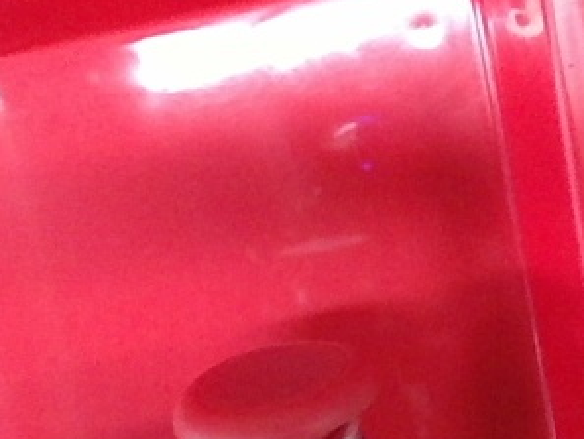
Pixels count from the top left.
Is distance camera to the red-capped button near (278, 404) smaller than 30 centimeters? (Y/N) Y
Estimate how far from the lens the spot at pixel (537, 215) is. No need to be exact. 18 centimeters
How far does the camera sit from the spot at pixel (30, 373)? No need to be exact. 21 centimeters
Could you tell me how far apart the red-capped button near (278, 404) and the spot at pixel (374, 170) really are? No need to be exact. 7 centimeters
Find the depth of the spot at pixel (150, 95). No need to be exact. 20 centimeters
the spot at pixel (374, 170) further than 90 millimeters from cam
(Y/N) Y
